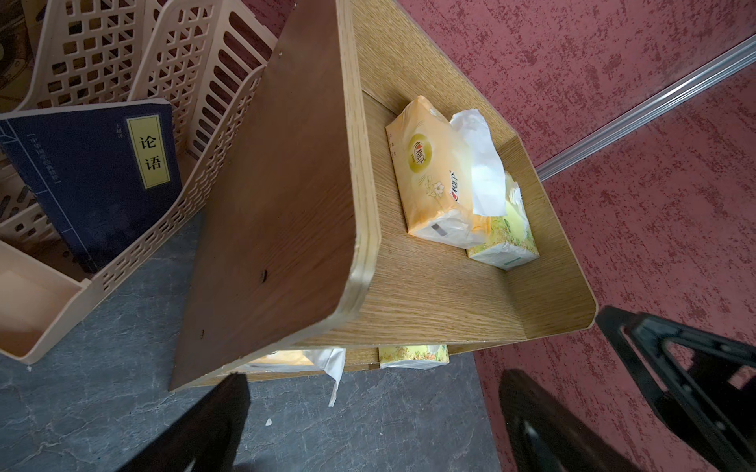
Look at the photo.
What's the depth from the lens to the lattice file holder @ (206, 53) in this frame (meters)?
around 0.329 meters
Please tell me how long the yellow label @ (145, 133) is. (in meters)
around 0.085 meters
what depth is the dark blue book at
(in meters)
around 0.272 meters
